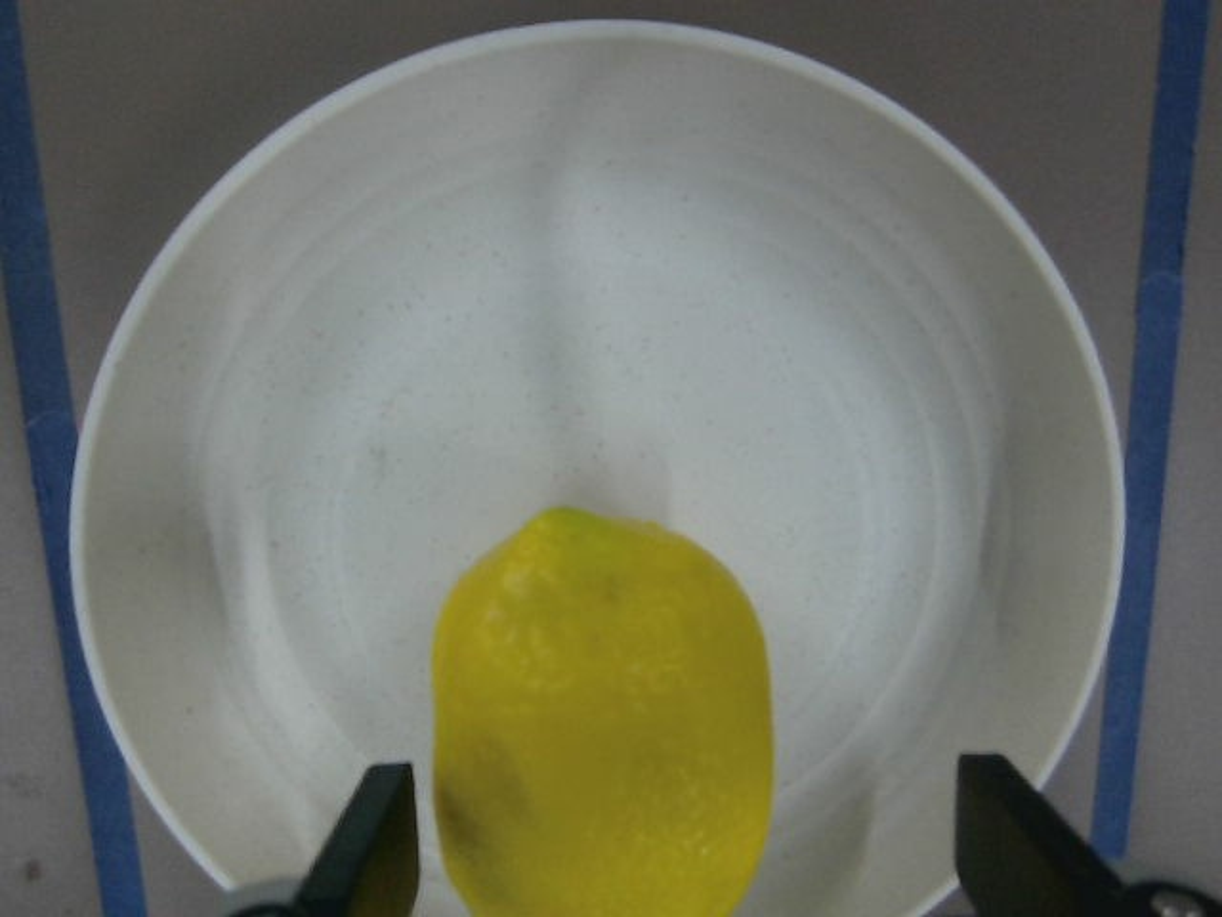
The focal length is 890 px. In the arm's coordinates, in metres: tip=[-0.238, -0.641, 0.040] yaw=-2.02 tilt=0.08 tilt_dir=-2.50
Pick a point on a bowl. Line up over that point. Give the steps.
Bowl: at (625, 268)
Spot straight below the gripper: (680, 778)
Gap right in the picture ≈ -0.005 m
Gap up in the picture ≈ 0.092 m
Picture right, in the arm's axes = (cos(yaw), sin(yaw)) = (cos(-2.02), sin(-2.02)) = (-0.434, -0.901)
Picture up, in the arm's axes = (-sin(yaw), cos(yaw)) = (0.901, -0.434)
Move = gap right · picture right + gap up · picture up = -0.005 · (-0.434, -0.901) + 0.092 · (0.901, -0.434) = (0.085, -0.035) m
Goal = tip + move = (-0.238, -0.641) + (0.085, -0.035) = (-0.153, -0.676) m
Length of the move = √(0.085² + (-0.035)²) = 0.092 m
Lined up before the move (within 0.02 m)? 0.092 ≥ 0.02, so no
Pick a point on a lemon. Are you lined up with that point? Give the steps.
Lemon: at (604, 736)
Spot straight below the gripper: (680, 778)
Gap right in the picture ≈ -0.015 m
Gap up in the picture ≈ 0.019 m
Picture right, in the arm's axes = (cos(yaw), sin(yaw)) = (cos(-2.02), sin(-2.02)) = (-0.434, -0.901)
Picture up, in the arm's axes = (-sin(yaw), cos(yaw)) = (0.901, -0.434)
Move = gap right · picture right + gap up · picture up = -0.015 · (-0.434, -0.901) + 0.019 · (0.901, -0.434) = (0.024, 0.005) m
Goal = tip + move = (-0.238, -0.641) + (0.024, 0.005) = (-0.214, -0.636) m
Length of the move = √(0.024² + 0.005²) = 0.025 m
Lined up (within 0.02 m)? 0.025 ≥ 0.02, so no
